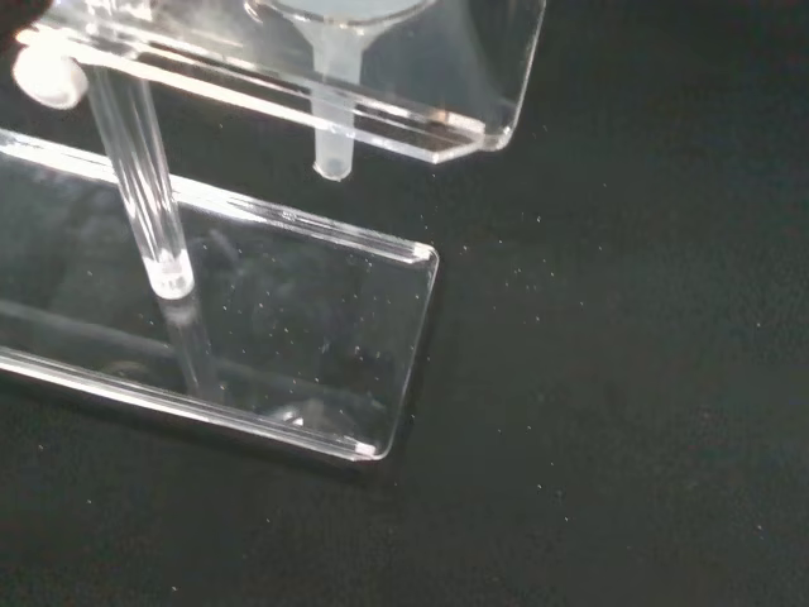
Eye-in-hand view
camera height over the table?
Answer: It's 0.282 m up.
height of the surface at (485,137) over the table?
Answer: It's 0.178 m up.
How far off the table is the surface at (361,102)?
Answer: It's 0.177 m up.
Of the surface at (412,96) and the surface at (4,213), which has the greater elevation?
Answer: It's the surface at (412,96).
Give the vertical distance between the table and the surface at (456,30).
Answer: It's 0.180 m up.
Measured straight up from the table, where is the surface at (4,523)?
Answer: It's 0.000 m up.
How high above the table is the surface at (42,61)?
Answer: Its height is 0.155 m.
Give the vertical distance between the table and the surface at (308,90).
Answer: Its height is 0.176 m.
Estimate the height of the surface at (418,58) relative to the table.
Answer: It's 0.179 m up.
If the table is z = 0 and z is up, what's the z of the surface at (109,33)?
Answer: Its height is 0.174 m.
